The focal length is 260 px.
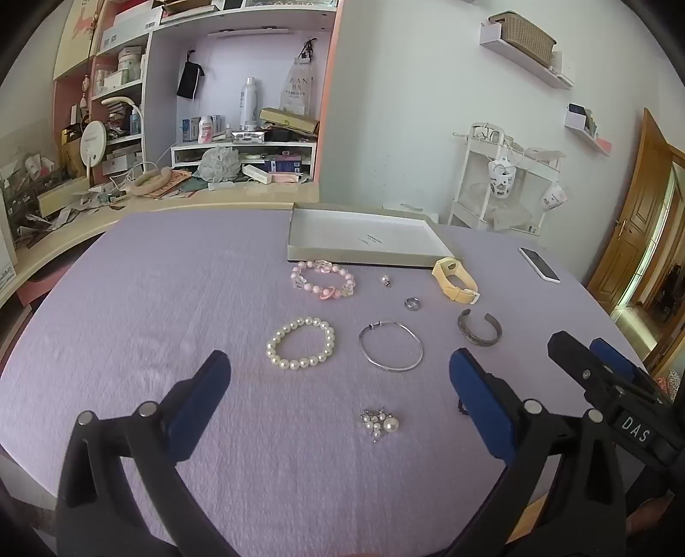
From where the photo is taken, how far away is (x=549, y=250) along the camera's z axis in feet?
4.281

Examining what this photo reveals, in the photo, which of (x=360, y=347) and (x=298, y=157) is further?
(x=298, y=157)

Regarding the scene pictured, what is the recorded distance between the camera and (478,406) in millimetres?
76

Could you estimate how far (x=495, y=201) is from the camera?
0.796 metres

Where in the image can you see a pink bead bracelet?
(323, 280)

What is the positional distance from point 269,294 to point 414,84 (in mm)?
972

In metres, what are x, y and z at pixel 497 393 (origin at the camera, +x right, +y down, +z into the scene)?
(0.052, 0.038, 0.070)

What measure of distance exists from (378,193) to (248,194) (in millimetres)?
598

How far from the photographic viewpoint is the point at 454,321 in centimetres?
32.7

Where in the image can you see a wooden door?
[633,231]

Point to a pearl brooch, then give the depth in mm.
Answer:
(381, 423), 202 mm

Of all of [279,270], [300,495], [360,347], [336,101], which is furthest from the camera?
[336,101]

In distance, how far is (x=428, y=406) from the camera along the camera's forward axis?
0.223 metres

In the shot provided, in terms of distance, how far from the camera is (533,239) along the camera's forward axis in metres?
0.905

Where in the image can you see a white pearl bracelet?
(301, 342)

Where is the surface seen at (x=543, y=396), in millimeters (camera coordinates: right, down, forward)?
(250, 144, 230)

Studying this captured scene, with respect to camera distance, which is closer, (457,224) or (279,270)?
(279,270)

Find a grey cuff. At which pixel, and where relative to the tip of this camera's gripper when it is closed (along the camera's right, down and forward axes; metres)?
(479, 328), offset (0.189, 0.032, 0.191)

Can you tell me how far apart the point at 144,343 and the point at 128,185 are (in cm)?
67.9

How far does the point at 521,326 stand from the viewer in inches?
13.16

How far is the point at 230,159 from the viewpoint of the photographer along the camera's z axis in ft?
2.182

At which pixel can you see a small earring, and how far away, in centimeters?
(385,280), 37.2 centimeters

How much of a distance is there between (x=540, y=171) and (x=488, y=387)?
3.467 feet
